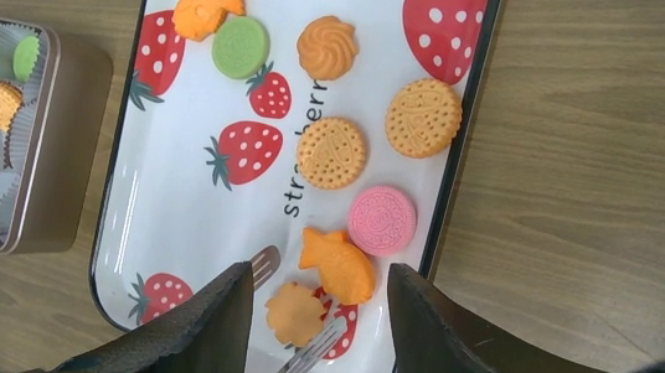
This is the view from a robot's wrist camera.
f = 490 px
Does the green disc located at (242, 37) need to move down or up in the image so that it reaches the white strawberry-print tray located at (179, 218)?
down
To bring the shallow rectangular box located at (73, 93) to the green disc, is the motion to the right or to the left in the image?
right
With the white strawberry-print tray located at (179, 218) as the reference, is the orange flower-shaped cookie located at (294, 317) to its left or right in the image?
right
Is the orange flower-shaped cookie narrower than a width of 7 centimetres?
yes
